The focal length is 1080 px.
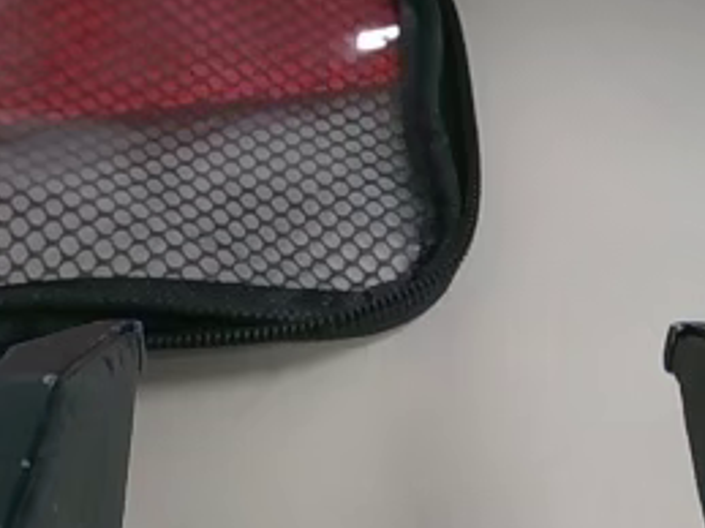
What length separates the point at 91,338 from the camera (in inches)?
3.55

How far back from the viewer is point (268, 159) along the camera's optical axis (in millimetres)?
207

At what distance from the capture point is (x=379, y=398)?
0.185 m

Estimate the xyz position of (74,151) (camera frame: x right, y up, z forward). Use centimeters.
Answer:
(-5.1, 2.1, 19.7)

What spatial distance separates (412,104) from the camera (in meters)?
0.219

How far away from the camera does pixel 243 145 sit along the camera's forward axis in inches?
8.18

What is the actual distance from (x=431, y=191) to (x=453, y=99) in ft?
0.089

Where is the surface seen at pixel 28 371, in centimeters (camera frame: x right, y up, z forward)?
(-2.4, -0.8, 8.0)

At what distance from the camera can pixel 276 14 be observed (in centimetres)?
22.7

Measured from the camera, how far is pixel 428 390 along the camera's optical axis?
18.7 centimetres

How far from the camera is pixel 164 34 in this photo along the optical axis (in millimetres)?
218

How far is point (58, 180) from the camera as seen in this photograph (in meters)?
0.191

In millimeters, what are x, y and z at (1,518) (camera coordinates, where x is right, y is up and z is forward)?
(-22, -16, 65)
